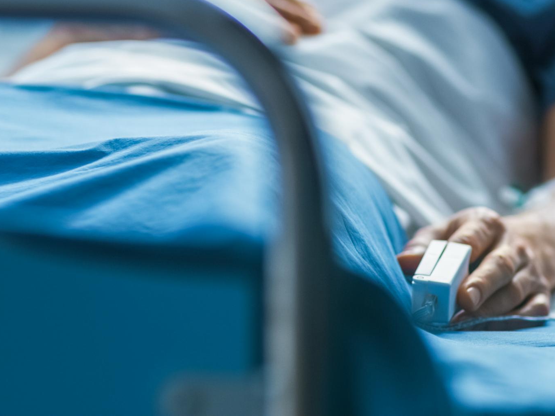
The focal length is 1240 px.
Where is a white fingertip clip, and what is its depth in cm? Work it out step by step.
Position in the image: (438, 281)
Edge pixels: (425, 322), (452, 242)
Span in pixels = sqrt((452 - 425)^2 + (322 - 242)^2) = 84 px
True span: about 4.5 cm
Depth = focal length * true span / span in pixels = 1240 * 4.5 / 84 = 66.4 cm
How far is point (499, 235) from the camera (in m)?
0.738
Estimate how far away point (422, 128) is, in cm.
88.5
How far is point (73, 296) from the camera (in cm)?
54.3
